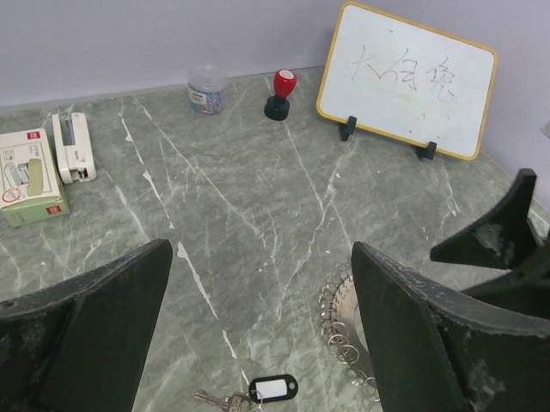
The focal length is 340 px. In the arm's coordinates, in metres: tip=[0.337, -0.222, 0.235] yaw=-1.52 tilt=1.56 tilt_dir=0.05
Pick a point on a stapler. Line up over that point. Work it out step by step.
Stapler: pixel (75, 158)
Where the gripper would land: (222, 372)
Offset right in the image ≈ -0.199 m
Offset up in the image ≈ 0.209 m
Image right, in the arm's axes = (cos(yaw), sin(yaw)) = (cos(-1.52), sin(-1.52)) = (0.051, -0.999)
Image up, in the arm's axes = (-sin(yaw), cos(yaw)) = (0.999, 0.051)
Move = offset right · image right + offset up · image up = -0.199 · (0.051, -0.999) + 0.209 · (0.999, 0.051) = (0.199, 0.209) m
Goal = tip + move = (0.337, -0.222) + (0.199, 0.209) = (0.536, -0.013) m
Distance to move = √(0.199² + 0.209²) = 0.289 m
Lined up to begin with (within 0.02 m)? 0.289 ≥ 0.02, so no
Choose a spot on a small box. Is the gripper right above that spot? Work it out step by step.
Small box: pixel (33, 195)
Where the gripper would land: (222, 372)
Offset right in the image ≈ -0.214 m
Offset up in the image ≈ 0.144 m
Image right, in the arm's axes = (cos(yaw), sin(yaw)) = (cos(-1.52), sin(-1.52)) = (0.051, -0.999)
Image up, in the arm's axes = (-sin(yaw), cos(yaw)) = (0.999, 0.051)
Move = offset right · image right + offset up · image up = -0.214 · (0.051, -0.999) + 0.144 · (0.999, 0.051) = (0.133, 0.221) m
Goal = tip + move = (0.337, -0.222) + (0.133, 0.221) = (0.470, -0.001) m
Distance to move = √(0.133² + 0.221²) = 0.258 m
Lined up (within 0.02 m)? 0.258 ≥ 0.02, so no
